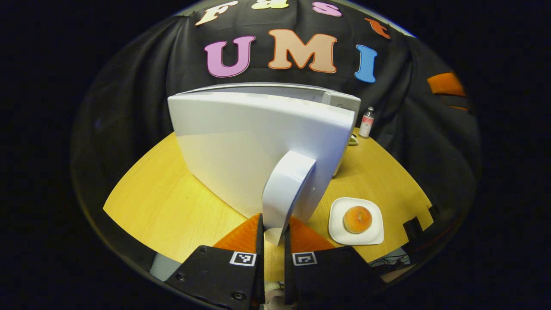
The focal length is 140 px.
(1) depth check: the spot at pixel column 317, row 128 beyond the spot at pixel column 378, row 108?
Solution: No.
(2) Please tell me the depth of the spot at pixel column 381, row 151 as seen from the camera.
Solution: 0.477 metres.
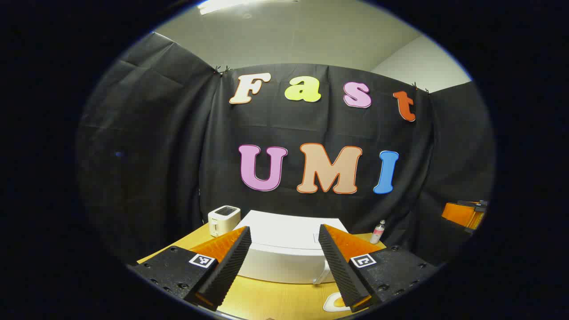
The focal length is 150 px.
(3) depth check: the spot at pixel column 358, row 69 beyond the spot at pixel column 216, row 232?
Solution: Yes.
(4) Please tell me the depth of the spot at pixel column 195, row 208 as seen from the camera.
Solution: 0.843 metres.
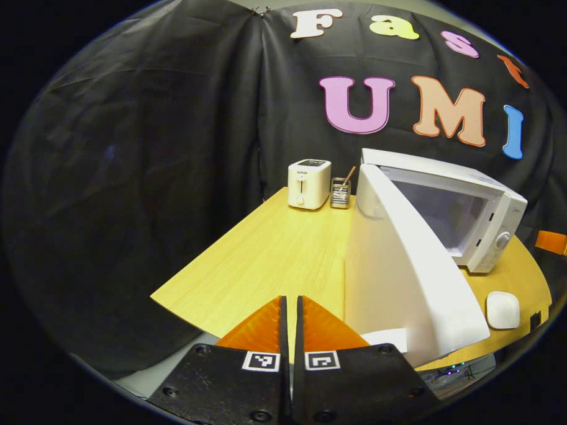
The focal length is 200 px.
(5) depth check: the spot at pixel column 241, row 123 beyond the spot at pixel column 352, row 352?
Solution: Yes.
(6) Please tell me the depth of the spot at pixel column 225, row 190 as seen from the camera.
Solution: 0.830 metres.
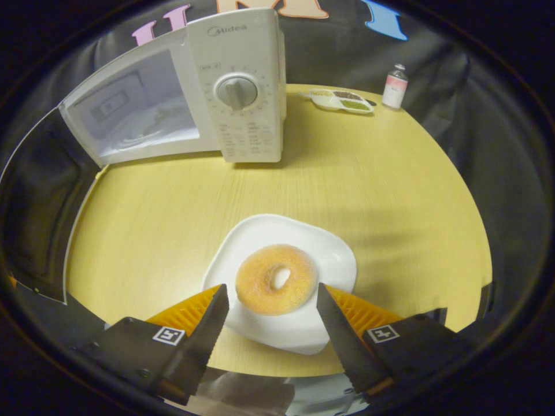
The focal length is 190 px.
(7) depth check: the spot at pixel column 372, row 129 beyond the spot at pixel column 198, row 100?
Solution: Yes.
(8) Please tell me the depth of the spot at pixel column 276, row 133 as seen from the camera.
Solution: 0.201 metres.
